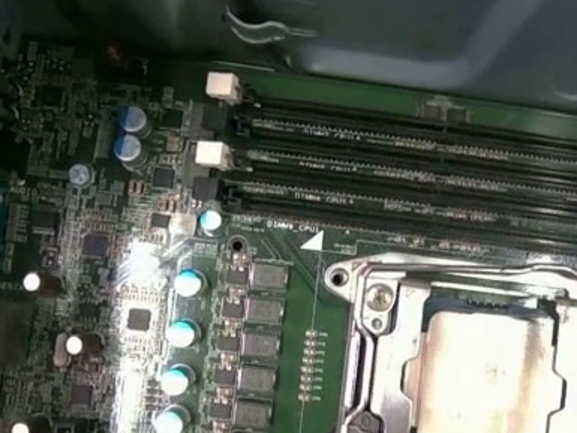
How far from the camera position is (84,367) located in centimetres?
18.3

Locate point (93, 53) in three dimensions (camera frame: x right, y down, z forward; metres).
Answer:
(-0.061, -0.051, 0.199)

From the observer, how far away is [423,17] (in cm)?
16.1

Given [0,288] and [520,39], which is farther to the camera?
[0,288]

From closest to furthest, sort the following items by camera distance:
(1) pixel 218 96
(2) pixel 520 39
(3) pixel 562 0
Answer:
(3) pixel 562 0 → (2) pixel 520 39 → (1) pixel 218 96

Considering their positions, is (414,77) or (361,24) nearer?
(361,24)

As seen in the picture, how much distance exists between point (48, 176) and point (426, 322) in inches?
4.96

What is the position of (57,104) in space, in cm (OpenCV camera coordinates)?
(-7.2, -3.5, 19.7)

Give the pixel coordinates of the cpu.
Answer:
(481, 381)

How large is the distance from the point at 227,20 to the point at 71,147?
64 mm

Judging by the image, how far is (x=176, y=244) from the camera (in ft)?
0.620

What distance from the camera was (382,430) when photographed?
0.173 metres

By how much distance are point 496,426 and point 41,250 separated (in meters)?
0.150

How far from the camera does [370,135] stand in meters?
0.192

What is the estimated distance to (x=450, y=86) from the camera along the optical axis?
0.193 m

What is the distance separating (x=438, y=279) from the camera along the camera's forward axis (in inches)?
7.20

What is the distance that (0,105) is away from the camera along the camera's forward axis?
19.0 centimetres

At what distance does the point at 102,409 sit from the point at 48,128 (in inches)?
3.52
